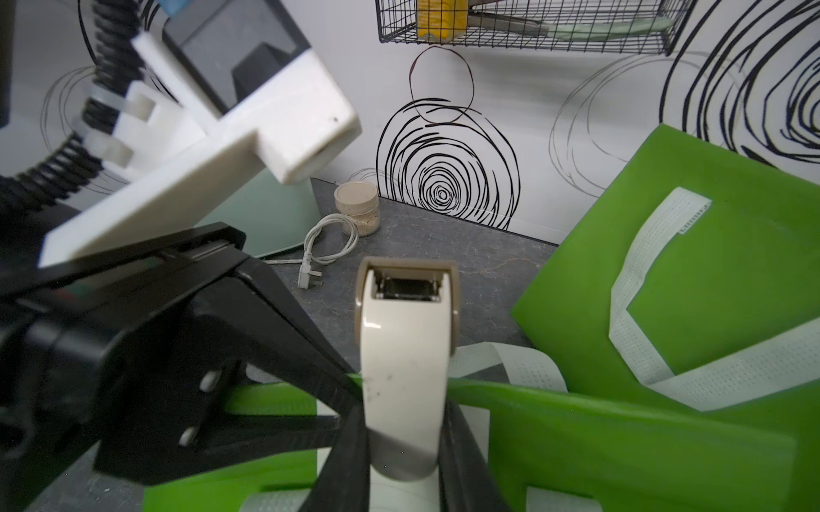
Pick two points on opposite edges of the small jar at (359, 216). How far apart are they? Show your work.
Physical size ≈ 9.8 cm
Opposite edges: (353, 181), (363, 236)
Size in pixels = √((363 − 353)² + (236 − 181)²) = 56 px
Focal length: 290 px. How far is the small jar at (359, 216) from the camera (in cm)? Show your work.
Depth = focal length × physical size ÷ size in pixels = 290 × 9.8 ÷ 56 = 50.8 cm
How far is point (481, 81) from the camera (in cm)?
46.2
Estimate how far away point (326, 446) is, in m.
0.111
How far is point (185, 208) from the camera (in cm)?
9.4
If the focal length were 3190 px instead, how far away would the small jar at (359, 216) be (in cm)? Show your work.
Depth = focal length × physical size ÷ size in pixels = 3190 × 9.8 ÷ 56 = 558.3 cm
